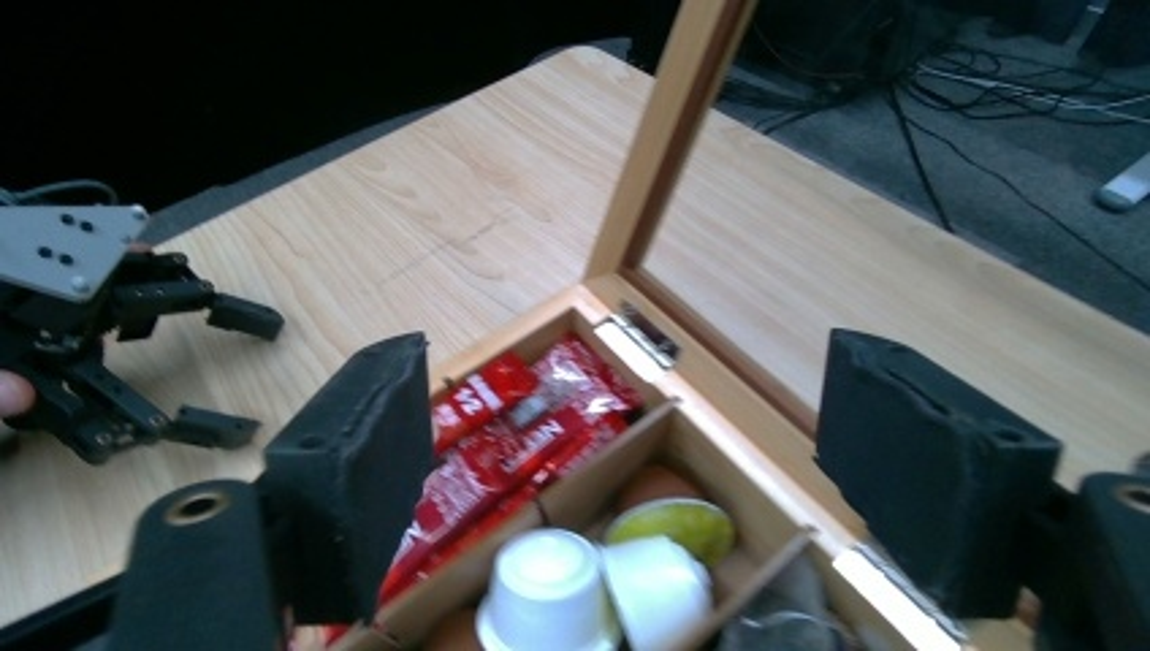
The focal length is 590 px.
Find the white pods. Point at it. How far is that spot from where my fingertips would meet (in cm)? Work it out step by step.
Where the fingertips would meet: pixel (620, 359), depth ≈ 11.2 cm
White pods: pixel (549, 592), depth ≈ 20.0 cm
Forward = object depth - fingertip depth = 20.0 - 11.2 = 8.8 cm
Right of the fingertips ≈ -1.7 cm
Down from the fingertips ≈ 8.4 cm
Total distance = sqrt(forward^2 + right^2 + down^2) = sqrt(8.8^2 + (-1.7)^2 + 8.4^2) = 12.3 cm
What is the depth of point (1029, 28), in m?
1.69
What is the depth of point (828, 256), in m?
0.39
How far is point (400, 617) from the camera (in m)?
0.21
